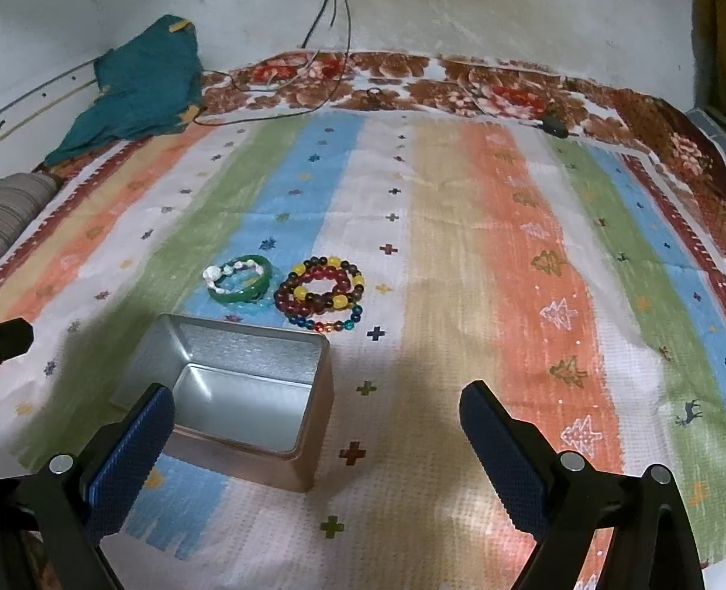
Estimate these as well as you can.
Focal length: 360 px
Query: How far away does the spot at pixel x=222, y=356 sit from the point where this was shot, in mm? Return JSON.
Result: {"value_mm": 279}
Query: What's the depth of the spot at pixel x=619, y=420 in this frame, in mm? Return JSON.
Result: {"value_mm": 246}
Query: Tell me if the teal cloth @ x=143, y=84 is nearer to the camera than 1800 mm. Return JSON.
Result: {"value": true}
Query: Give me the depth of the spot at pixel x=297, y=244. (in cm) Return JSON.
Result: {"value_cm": 41.3}
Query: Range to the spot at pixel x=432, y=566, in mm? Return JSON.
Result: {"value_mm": 171}
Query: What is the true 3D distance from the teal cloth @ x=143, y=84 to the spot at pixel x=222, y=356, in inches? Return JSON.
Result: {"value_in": 36.7}
